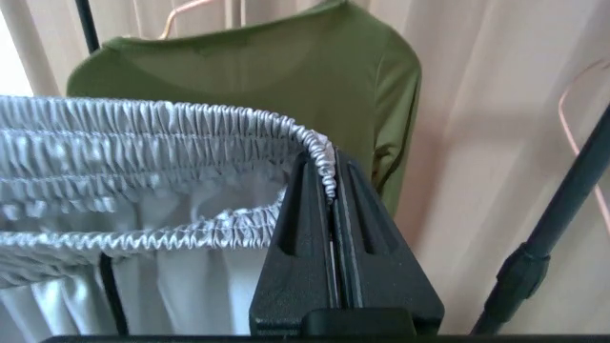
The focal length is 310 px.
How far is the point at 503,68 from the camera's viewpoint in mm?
477

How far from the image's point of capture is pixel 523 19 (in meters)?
0.438

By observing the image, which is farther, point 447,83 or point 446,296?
point 446,296

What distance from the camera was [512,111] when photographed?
50.1 cm

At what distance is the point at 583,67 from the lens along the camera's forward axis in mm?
434

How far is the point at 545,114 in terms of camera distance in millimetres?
481

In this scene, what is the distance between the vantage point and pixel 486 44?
1.551 ft

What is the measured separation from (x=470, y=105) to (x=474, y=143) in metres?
0.071

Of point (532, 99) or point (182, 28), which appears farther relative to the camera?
point (182, 28)

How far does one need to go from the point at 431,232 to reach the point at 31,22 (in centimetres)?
124.1

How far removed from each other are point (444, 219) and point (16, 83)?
1464 millimetres

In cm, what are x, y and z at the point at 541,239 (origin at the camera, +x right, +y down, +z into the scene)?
(20.3, 5.8, 26.1)

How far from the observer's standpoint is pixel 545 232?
0.258m

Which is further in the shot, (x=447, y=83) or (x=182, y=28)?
(x=182, y=28)

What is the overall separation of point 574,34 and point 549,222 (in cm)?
32.9

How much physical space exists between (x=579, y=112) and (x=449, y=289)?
453mm

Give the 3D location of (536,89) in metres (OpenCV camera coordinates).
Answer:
(0.358, -0.126, 0.471)

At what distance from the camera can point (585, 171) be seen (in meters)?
0.233

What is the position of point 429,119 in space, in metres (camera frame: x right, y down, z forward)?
(0.231, -0.095, 0.566)

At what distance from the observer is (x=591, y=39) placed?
16.40 inches

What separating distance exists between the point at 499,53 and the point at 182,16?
646 millimetres
